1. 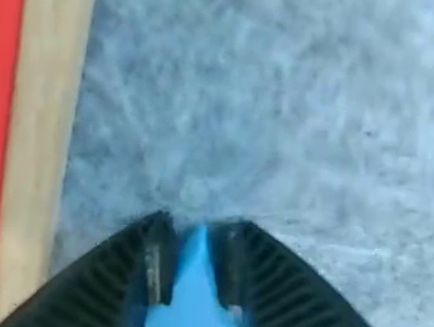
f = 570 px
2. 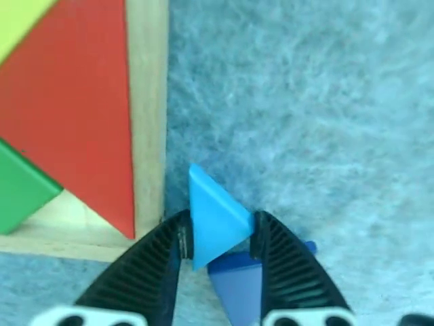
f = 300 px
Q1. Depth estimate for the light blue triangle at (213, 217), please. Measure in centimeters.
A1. 11.2

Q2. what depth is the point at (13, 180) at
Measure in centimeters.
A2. 10.8

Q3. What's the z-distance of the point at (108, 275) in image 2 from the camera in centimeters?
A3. 8.7

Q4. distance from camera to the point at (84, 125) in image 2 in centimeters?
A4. 9.7

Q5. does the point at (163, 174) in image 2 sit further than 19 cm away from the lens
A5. No

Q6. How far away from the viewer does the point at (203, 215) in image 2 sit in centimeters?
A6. 11.2

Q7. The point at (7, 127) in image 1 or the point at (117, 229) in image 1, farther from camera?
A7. point at (117, 229) in image 1

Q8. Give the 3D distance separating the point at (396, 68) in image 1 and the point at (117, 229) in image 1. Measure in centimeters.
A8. 6.7

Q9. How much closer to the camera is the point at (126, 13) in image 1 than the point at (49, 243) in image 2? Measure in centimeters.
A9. 2.3

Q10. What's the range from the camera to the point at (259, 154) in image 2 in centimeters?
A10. 11.2

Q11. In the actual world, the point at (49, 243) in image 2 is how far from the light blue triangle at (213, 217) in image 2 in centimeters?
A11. 7.0

